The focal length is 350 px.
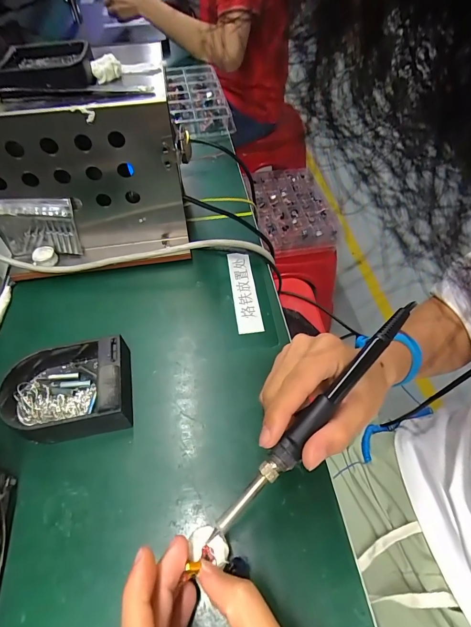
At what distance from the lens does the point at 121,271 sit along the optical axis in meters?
0.417

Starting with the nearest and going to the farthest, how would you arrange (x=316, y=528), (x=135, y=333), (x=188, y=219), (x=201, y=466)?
1. (x=316, y=528)
2. (x=201, y=466)
3. (x=135, y=333)
4. (x=188, y=219)

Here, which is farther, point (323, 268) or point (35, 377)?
point (323, 268)

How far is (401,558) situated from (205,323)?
346 millimetres

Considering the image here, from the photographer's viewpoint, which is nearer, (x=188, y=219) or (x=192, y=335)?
(x=192, y=335)

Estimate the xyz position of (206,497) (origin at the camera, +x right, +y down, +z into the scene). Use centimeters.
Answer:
(-2.2, 13.9, 26.7)

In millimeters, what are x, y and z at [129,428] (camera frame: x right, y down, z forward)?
(-89, 97, 298)

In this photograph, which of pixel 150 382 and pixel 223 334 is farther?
pixel 223 334

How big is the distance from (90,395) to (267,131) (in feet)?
3.676

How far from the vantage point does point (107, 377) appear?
0.286m

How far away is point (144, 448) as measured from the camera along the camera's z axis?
28.7 cm

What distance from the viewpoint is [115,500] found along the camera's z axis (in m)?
0.266

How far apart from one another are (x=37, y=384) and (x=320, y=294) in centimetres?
82.2

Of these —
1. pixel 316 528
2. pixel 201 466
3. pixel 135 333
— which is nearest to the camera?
pixel 316 528

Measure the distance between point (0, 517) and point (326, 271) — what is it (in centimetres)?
86.6

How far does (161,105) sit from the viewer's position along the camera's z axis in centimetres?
31.1

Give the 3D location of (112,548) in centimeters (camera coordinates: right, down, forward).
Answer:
(-8.6, 16.4, 24.6)

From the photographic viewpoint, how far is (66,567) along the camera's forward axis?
24.0 centimetres

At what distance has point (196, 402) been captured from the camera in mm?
310

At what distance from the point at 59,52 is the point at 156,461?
388 millimetres

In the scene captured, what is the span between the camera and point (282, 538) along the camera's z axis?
0.249m

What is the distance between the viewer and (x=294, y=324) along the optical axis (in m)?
0.638

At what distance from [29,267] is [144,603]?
1.107 ft
